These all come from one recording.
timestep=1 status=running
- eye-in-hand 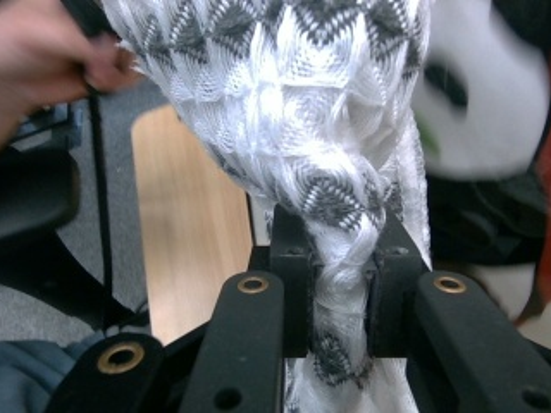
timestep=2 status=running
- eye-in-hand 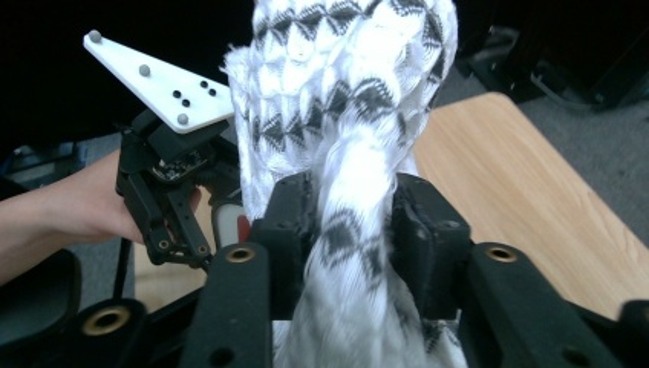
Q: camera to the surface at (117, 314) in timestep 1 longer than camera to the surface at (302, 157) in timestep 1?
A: yes
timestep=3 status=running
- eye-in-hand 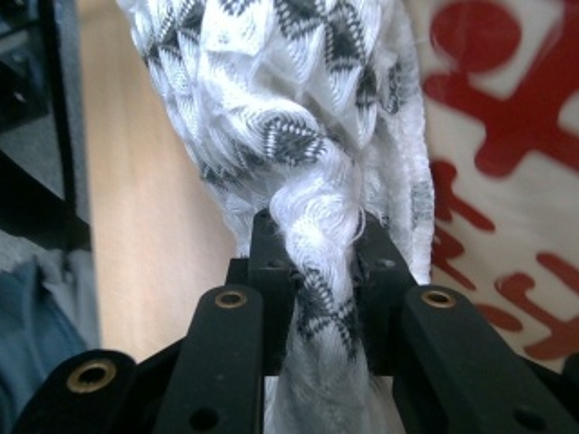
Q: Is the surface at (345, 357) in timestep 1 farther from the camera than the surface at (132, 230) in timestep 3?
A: no
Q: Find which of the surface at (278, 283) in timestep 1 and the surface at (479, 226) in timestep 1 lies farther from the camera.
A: surface at (479, 226) in timestep 1
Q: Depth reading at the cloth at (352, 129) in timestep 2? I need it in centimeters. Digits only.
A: 8.4
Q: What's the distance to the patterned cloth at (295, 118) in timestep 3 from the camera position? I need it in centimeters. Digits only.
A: 8.1
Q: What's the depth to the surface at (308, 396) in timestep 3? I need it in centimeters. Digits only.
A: 8.1
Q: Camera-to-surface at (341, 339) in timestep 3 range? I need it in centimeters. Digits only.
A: 7.9
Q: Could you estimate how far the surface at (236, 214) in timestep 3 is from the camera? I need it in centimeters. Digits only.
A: 11.2
